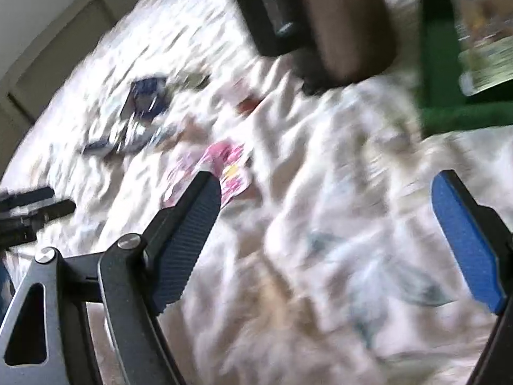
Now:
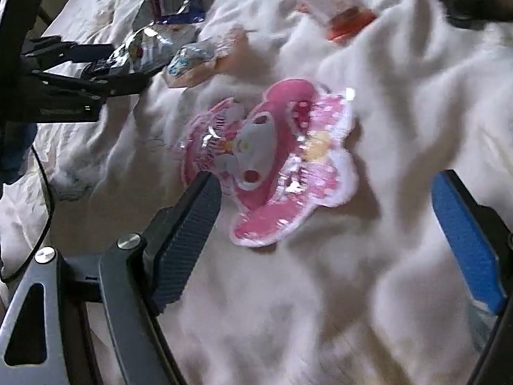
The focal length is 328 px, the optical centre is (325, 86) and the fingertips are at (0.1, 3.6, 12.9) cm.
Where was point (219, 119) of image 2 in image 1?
[182, 167]
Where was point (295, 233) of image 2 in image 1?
[222, 210]
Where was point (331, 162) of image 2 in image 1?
[239, 175]
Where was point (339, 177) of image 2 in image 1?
[242, 181]
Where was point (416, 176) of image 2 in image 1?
[279, 175]
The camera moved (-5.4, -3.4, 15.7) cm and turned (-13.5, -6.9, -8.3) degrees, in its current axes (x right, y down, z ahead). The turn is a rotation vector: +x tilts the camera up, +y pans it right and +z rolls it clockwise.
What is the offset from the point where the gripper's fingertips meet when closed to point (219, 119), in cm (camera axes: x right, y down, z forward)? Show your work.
Same point in image 1: (182, 167)
Lens distortion: too large to triangulate
Estimated depth: about 19.2 cm
Right of the camera: about -6.5 cm
Down from the camera: about 2.0 cm
From the fingertips = (right, down, depth) - fingertips = (-6.5, 2.0, 19.2) - (0.1, 3.6, 12.9) = (-6.6, -1.6, 6.3) cm
Would closing now pinch that exact spot? no
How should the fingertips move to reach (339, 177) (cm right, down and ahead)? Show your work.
Same point in image 1: (242, 181)
Lens distortion: small
Corrected for the turn = (242, 181) rotated by (13.5, 6.9, 8.3) degrees = (279, 91)
Parallax in y = 91 - 177 = -86 px
Pixels from centre = 91 - 86 = 5 px
Depth = (focal length * move down - pixels from centre * move ahead) / parallax = (328 * (-3.4) - 5 * 15.7) / (-86) = (-1115.2 - 78.5) / (-86) = -1193.7 / (-86) = 13.9 cm
Right of the camera = (x - centre x) * depth / focal length = (339 - 325) * 13.9 / 328 = 0.6 cm
Down from the camera = (y - centre y) * depth / focal length = (177 - 86) * 13.9 / 328 = 3.9 cm
From the fingertips = (right, down, depth) - fingertips = (0.6, 3.9, 13.9) - (0.1, 3.6, 12.9) = (0.5, 0.3, 1.0) cm
Would closing now pinch that exact spot? maybe
